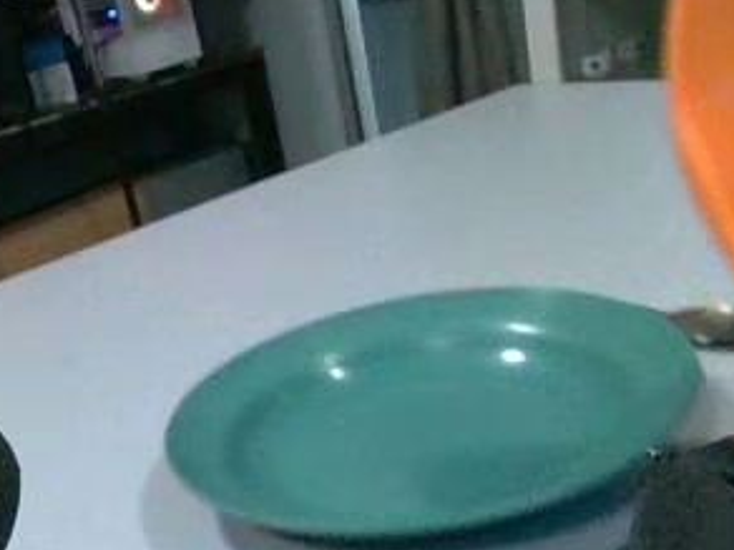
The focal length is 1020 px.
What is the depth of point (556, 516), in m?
0.36
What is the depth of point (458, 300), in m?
0.51
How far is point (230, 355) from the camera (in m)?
0.60
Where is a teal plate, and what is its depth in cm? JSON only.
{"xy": [441, 405], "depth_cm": 45.5}
